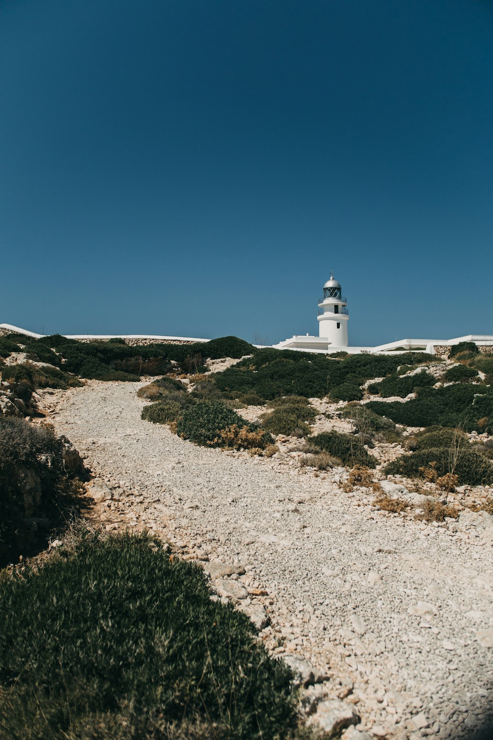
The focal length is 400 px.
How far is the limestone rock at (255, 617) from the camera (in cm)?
401.6
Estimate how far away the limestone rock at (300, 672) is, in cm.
330.9
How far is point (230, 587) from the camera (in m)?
4.395
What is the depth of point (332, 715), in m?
2.971
